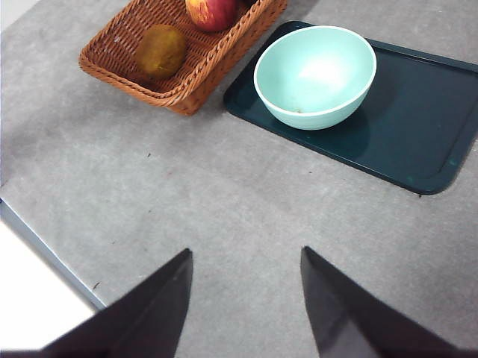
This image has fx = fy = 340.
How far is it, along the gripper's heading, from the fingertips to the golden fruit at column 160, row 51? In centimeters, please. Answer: That'd be 34.1 cm.
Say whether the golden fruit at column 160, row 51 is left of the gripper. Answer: yes
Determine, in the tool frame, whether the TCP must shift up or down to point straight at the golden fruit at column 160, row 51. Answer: Move the gripper up.
